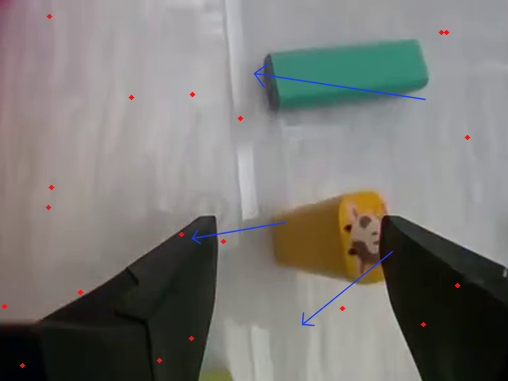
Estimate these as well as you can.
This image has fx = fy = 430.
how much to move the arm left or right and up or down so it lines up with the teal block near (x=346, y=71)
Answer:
3.2 centimeters right, then 2.9 centimeters up
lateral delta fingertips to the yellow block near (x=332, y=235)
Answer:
1.3 centimeters right
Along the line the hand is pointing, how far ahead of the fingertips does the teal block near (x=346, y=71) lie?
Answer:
About 10.3 centimeters
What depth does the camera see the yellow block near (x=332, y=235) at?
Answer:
About 12.9 centimeters
